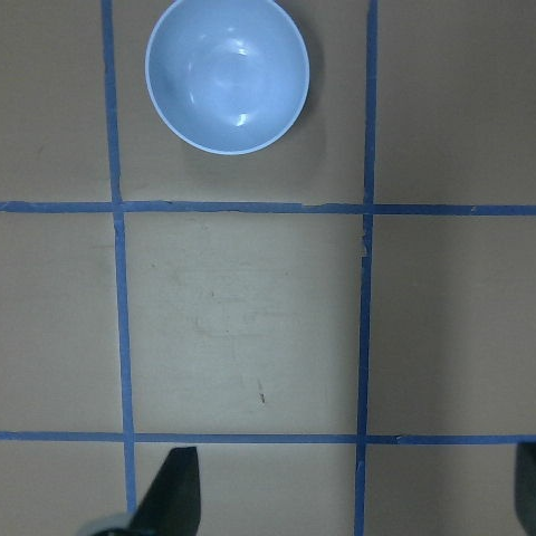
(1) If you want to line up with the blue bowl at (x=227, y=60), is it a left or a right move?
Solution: left
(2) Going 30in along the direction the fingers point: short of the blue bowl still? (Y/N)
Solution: N
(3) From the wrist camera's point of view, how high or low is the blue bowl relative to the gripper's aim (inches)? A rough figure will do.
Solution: 8in up
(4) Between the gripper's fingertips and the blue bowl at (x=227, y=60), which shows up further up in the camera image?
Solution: the blue bowl at (x=227, y=60)
